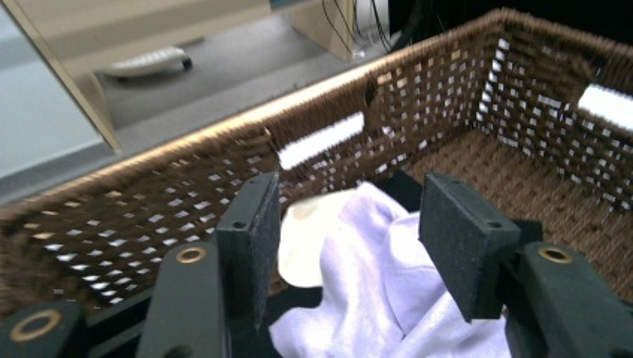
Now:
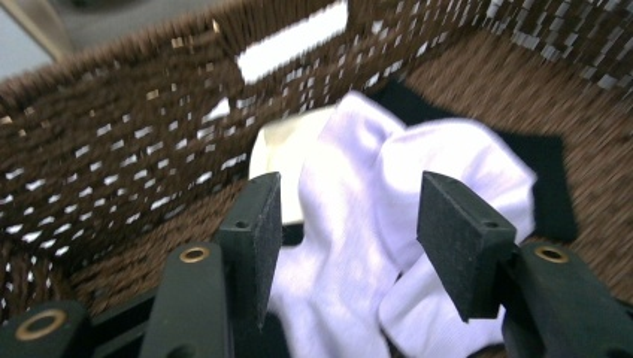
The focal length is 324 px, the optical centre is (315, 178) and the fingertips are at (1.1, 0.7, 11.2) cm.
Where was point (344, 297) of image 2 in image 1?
[357, 351]
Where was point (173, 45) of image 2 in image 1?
[237, 144]
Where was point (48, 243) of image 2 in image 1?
[109, 292]
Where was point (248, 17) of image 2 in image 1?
[291, 125]
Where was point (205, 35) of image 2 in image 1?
[260, 137]
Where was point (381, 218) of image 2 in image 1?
[388, 286]
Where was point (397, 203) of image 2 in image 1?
[402, 273]
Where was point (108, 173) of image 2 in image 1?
[168, 236]
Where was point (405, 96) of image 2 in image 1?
[409, 183]
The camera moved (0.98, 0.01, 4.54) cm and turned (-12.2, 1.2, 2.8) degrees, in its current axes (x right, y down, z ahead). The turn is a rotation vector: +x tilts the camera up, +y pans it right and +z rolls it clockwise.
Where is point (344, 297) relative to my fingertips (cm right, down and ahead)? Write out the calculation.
Same point in image 1: (357, 351)
Lens distortion: small
With the camera's turn undone = (357, 351) rotated by (12.2, -1.2, -2.8) degrees = (353, 268)
Parallax in y = 268 - 297 = -29 px
Pixels from centre = 268 - 178 = 90 px
Depth = (focal length * move down - pixels from centre * move ahead) / parallax = (324 * 0.01 - 90 * 4.54) / (-29) = (3.24 - 408.6) / (-29) = -405.36 / (-29) = 14.0 cm
Right of the camera = (x - centre x) * depth / focal length = (344 - 315) * 14.0 / 324 = 1.3 cm
Down from the camera = (y - centre y) * depth / focal length = (297 - 178) * 14.0 / 324 = 5.1 cm
Offset = (right, down, depth) - fingertips = (1.3, 5.1, 14.0) - (1.1, 0.7, 11.2) = (0.2, 4.4, 2.8) cm
Between the fingers? no
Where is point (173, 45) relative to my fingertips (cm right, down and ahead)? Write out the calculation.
Same point in image 1: (237, 144)
Lens distortion: small
With the camera's turn undone = (237, 144) rotated by (12.2, -1.2, -2.8) degrees = (223, 75)
Parallax in x = 223 - 173 = 50 px
Pixels from centre = 223 - 315 = -92 px
Depth = (focal length * move right - pixels from centre * move ahead) / parallax = (324 * 0.98 - (-92) * 4.54) / 50 = (317.52 - (-417.68)) / 50 = 735.2 / 50 = 14.7 cm
Right of the camera = (x - centre x) * depth / focal length = (173 - 315) * 14.7 / 324 = -6.4 cm
Down from the camera = (y - centre y) * depth / focal length = (45 - 178) * 14.7 / 324 = -6.0 cm
Offset = (right, down, depth) - fingertips = (-6.4, -6.0, 14.7) - (1.1, 0.7, 11.2) = (-7.5, -6.7, 3.5) cm
Between the fingers? no
